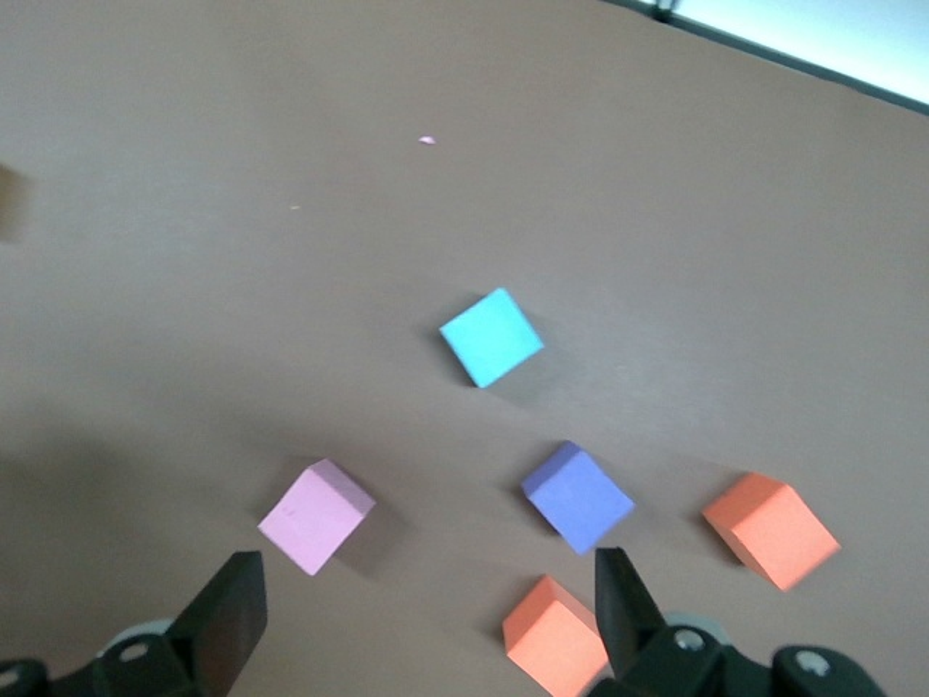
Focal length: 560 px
Distance from the jaw tips to the red block at x=762, y=519 along the approach axis in mm?
Something like 262 mm.
Figure out the distance from the fingertips to the purple block at x=324, y=504. [mm]
305 mm.
Estimate how far the red block at x=762, y=519 sits to the left or right of the gripper tips. [mm]
Should be 245 mm right.
